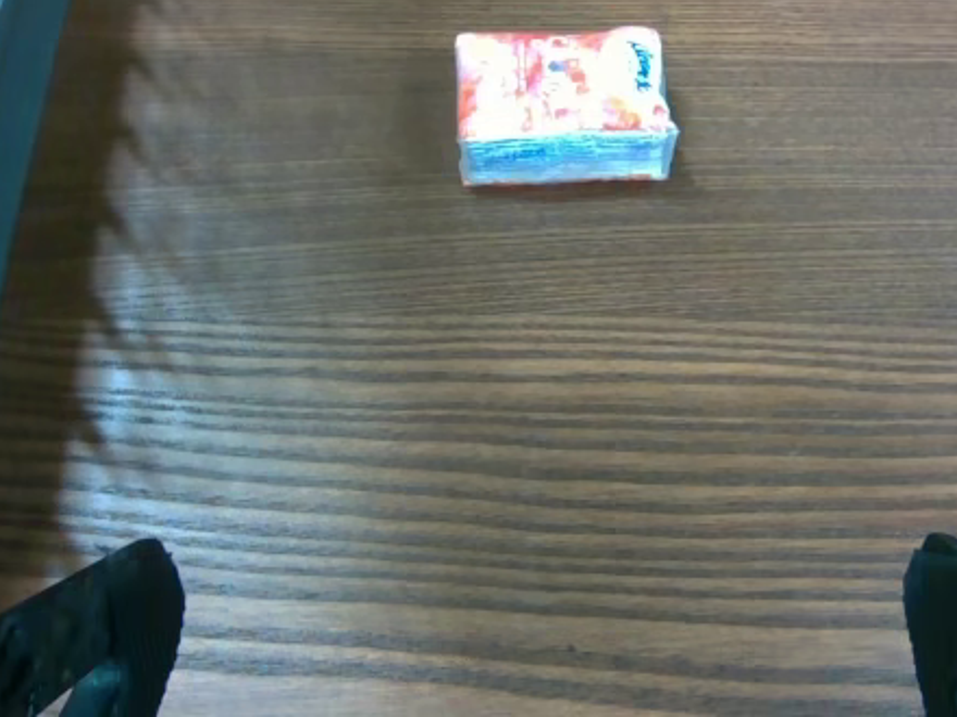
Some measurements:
Prompt: Which direction along each gripper axis, and how far, to get the fingertips on the colourful snack packet, in inches?
Response: right by 0.2 in; up by 1.5 in; forward by 7.0 in

